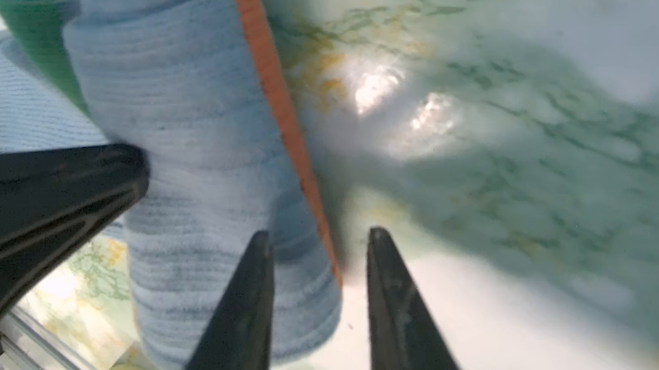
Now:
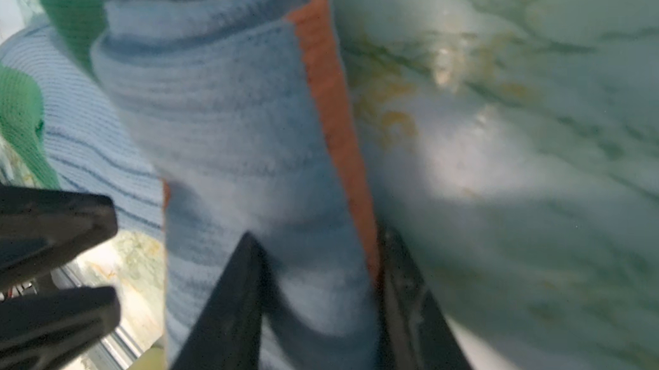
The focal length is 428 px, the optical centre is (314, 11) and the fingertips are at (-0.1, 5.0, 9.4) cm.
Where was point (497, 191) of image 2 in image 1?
[410, 131]
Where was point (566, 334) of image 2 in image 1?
[470, 237]
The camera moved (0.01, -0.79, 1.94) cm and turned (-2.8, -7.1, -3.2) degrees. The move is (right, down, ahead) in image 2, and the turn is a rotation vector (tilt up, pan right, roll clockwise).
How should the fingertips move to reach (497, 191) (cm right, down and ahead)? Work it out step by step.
Same point in image 1: (410, 131)
Lens distortion: small
Without the rotation = (410, 131) rotated by (2.8, 7.1, 3.2) degrees = (459, 119)
Parallax in y = 119 - 191 = -72 px
Pixels from centre = 119 - 11 = 108 px
Depth = (focal length * move down - pixels from centre * move ahead) / parallax = (428 * (-0.79) - 108 * 1.94) / (-72) = (-338.12 - 209.52) / (-72) = -547.64 / (-72) = 7.6 cm
Right of the camera: about 3.2 cm
Down from the camera: about 3.0 cm
From the fingertips = (right, down, depth) - fingertips = (3.2, 3.0, 7.6) - (-0.1, 5.0, 9.4) = (3.3, -2.0, -1.8) cm
If I closed now, would that point be between the fingertips? no
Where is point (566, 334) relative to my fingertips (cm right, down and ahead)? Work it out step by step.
Same point in image 1: (470, 237)
Lens distortion: small
Without the rotation = (470, 237) rotated by (2.8, 7.1, 3.2) degrees = (515, 232)
Parallax in y = 232 - 334 = -102 px
Pixels from centre = 232 - 11 = 221 px
Depth = (focal length * move down - pixels from centre * move ahead) / parallax = (428 * (-0.79) - 221 * 1.94) / (-102) = (-338.12 - 428.74) / (-102) = -766.86 / (-102) = 7.5 cm
Right of the camera: about 4.4 cm
Down from the camera: about 5.4 cm
From the fingertips = (right, down, depth) - fingertips = (4.4, 5.4, 7.5) - (-0.1, 5.0, 9.4) = (4.5, 0.4, -1.9) cm
If I closed now, would that point be between the fingertips? maybe
